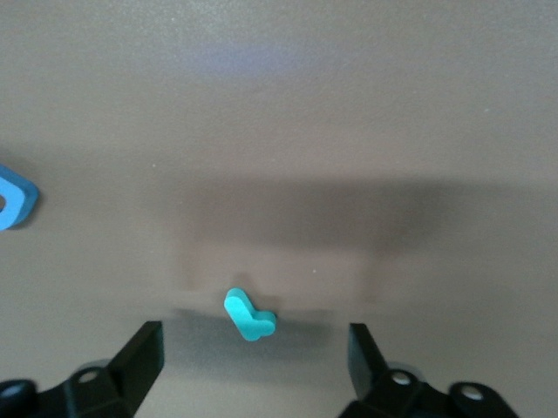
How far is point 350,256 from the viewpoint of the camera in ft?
0.50

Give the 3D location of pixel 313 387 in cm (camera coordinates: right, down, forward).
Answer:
(1.7, 9.2, 17.5)

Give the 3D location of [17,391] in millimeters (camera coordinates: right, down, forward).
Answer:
(-78, 54, 99)

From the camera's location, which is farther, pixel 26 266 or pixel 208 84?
pixel 26 266

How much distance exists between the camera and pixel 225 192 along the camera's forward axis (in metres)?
0.14

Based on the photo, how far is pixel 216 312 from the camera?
0.16 meters

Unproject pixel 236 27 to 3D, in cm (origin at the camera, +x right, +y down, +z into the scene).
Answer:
(-1.7, -6.9, 12.6)

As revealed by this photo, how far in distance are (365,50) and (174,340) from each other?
0.522 ft

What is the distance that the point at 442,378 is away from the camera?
169mm

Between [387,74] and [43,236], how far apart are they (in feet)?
0.55

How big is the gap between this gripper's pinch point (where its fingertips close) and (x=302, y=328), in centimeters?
2.2

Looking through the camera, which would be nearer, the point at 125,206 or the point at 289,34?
the point at 289,34

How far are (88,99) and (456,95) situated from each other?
14.6cm

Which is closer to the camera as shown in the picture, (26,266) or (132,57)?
(132,57)

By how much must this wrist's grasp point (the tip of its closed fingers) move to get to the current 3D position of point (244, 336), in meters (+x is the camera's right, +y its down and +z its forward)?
(-0.006, 0.000, -0.005)

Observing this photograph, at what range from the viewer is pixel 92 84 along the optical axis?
0.441 ft

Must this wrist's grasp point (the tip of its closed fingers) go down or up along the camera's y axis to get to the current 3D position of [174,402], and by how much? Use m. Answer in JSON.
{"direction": "down", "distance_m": 0.046}

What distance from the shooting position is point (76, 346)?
0.571 feet

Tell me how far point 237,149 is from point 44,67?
0.08 m

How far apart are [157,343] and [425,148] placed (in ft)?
0.46

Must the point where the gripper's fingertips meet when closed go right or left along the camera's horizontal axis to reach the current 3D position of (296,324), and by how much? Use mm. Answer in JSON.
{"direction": "right", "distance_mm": 18}

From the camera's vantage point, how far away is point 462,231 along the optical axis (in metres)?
0.14

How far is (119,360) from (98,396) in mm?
20

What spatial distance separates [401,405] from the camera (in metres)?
0.09

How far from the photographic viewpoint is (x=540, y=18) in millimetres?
120
